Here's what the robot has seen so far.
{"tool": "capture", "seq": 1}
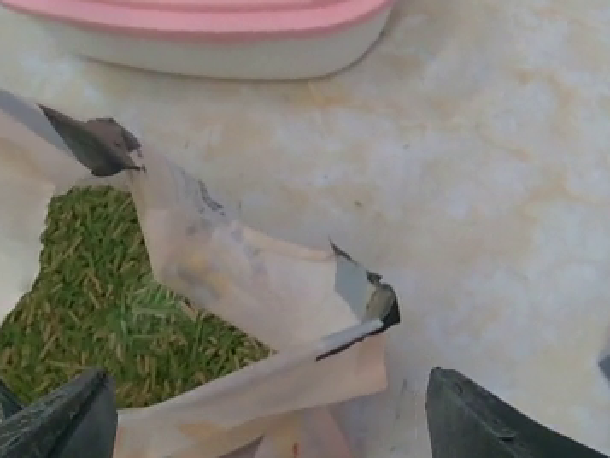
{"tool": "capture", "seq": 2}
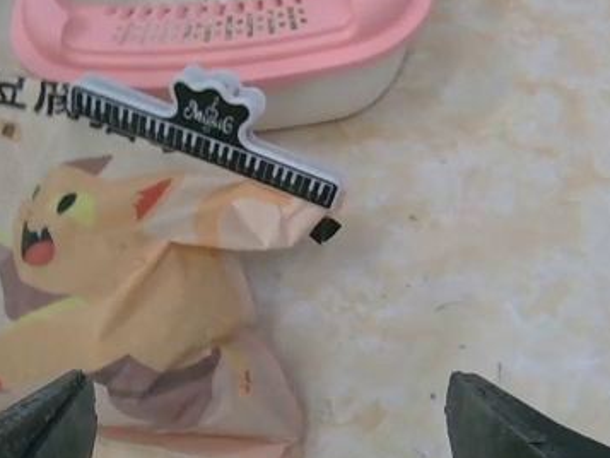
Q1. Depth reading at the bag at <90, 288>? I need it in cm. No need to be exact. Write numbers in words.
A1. thirty-two centimetres

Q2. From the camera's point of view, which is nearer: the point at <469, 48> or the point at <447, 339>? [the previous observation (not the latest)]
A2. the point at <447, 339>

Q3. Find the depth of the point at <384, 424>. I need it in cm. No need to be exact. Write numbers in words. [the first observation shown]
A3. thirty-five centimetres

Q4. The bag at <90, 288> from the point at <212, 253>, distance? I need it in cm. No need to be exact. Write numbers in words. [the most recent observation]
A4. six centimetres

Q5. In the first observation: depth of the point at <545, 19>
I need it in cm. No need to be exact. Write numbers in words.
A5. forty-six centimetres

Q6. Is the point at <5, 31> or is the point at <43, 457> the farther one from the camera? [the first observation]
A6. the point at <5, 31>

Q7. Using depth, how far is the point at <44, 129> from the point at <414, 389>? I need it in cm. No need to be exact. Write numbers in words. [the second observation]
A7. twenty-five centimetres

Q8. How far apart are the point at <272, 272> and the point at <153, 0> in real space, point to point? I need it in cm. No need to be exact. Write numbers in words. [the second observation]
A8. twenty-eight centimetres

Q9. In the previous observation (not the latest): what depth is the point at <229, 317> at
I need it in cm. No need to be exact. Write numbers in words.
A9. twenty-one centimetres

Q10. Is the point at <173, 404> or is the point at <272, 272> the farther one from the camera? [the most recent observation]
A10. the point at <272, 272>

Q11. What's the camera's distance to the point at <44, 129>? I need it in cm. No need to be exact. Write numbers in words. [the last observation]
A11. thirty-five centimetres

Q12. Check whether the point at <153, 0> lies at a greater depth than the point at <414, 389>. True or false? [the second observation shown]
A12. true

